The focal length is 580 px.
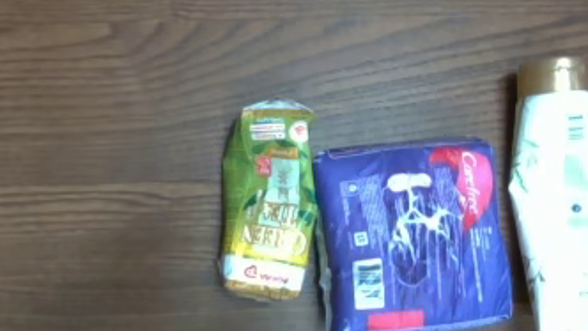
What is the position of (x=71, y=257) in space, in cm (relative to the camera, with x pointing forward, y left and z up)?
(41.4, 16.4, -6.8)

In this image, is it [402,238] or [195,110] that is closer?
[402,238]

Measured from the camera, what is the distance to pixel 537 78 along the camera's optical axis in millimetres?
427

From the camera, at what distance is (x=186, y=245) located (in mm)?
423

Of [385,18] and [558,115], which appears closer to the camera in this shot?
[558,115]

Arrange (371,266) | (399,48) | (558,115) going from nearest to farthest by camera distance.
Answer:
(371,266) < (558,115) < (399,48)

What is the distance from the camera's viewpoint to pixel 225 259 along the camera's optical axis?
15.39 inches

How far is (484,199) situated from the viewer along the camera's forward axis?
1.268 ft

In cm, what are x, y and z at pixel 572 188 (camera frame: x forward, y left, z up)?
(42.0, -20.0, -1.7)

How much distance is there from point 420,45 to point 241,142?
164mm

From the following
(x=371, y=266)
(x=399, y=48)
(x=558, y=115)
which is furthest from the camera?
(x=399, y=48)

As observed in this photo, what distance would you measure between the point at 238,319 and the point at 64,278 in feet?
0.431

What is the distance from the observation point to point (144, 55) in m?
0.439

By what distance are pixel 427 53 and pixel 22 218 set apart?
0.332 meters

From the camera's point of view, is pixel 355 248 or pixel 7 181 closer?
pixel 355 248

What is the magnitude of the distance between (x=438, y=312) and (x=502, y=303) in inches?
1.74

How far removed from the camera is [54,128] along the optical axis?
0.425 m

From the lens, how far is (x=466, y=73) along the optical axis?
1.509ft

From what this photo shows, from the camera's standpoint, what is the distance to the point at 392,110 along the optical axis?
17.74 inches

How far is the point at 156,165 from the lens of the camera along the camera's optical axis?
429 mm

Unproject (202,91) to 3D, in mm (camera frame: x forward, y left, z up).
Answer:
(439, 69, 56)

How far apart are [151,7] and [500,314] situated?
0.335m

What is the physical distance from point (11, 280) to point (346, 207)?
0.250 metres
